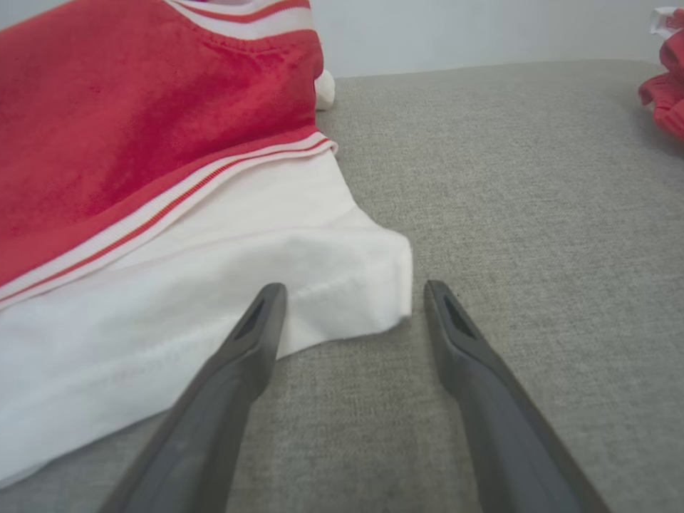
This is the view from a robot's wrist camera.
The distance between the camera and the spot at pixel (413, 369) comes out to 97mm.
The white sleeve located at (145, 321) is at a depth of 104mm.
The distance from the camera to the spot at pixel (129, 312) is 103mm.
